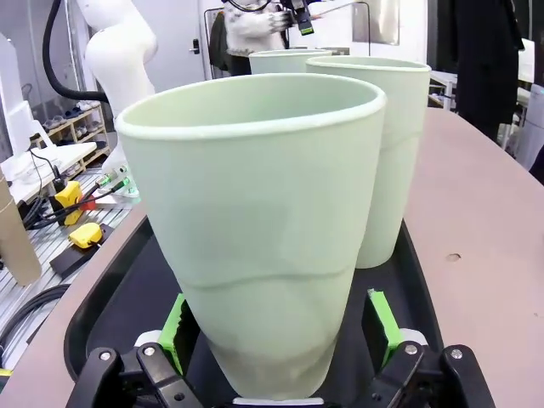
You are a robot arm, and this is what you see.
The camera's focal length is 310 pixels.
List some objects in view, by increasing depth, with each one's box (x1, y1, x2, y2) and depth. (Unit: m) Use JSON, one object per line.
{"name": "black tray", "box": [65, 220, 444, 406], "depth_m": 0.231}
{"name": "yellow emergency stop box", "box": [54, 181, 82, 226], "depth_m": 0.588}
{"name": "black coat", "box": [451, 0, 524, 124], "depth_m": 1.330}
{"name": "wooden shoe rack", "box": [31, 106, 110, 178], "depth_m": 2.573}
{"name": "black coat", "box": [208, 12, 230, 71], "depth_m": 3.455}

